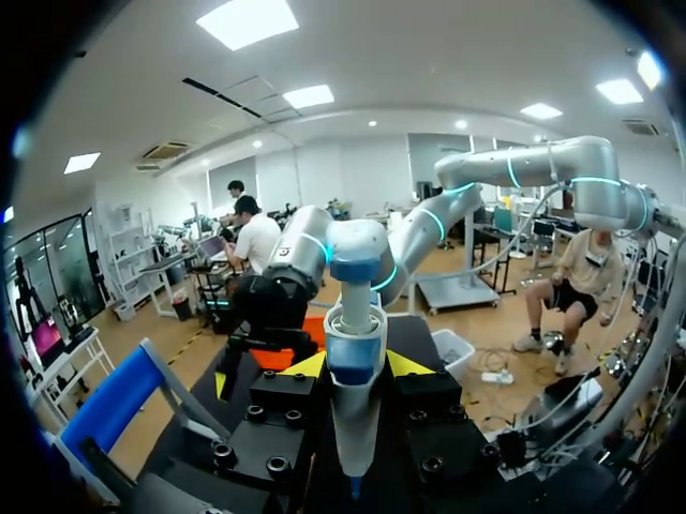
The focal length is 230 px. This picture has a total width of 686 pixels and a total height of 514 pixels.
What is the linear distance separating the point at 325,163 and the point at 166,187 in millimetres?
3970

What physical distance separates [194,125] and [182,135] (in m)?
0.374

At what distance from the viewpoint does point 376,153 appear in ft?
15.538

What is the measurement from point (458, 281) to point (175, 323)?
363.3 centimetres

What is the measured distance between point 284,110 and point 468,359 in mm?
3742

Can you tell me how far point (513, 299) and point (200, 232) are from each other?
3.975m

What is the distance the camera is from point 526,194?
4295 millimetres

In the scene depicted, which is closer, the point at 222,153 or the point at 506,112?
the point at 506,112

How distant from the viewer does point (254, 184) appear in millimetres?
5057

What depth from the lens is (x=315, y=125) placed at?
137.47 inches

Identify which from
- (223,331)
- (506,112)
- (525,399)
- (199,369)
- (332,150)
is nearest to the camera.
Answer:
(525,399)

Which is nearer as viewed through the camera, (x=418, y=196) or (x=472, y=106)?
(x=472, y=106)

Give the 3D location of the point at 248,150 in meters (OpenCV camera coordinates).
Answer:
(-2.327, -2.595, 4.166)

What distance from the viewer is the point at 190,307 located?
2.452 m

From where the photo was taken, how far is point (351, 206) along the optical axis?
5.016 meters

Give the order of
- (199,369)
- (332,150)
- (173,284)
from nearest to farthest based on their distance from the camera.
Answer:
(199,369) → (173,284) → (332,150)

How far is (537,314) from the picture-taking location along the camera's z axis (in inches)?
51.23

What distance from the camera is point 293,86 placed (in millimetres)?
2005

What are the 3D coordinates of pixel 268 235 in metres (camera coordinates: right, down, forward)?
(-0.733, -0.282, 1.862)

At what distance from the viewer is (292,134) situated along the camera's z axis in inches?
149.35

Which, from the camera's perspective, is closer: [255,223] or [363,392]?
[363,392]

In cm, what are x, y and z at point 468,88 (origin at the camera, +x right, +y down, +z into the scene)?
(158.3, -246.3, 208.4)

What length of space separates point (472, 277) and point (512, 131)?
3.902 metres
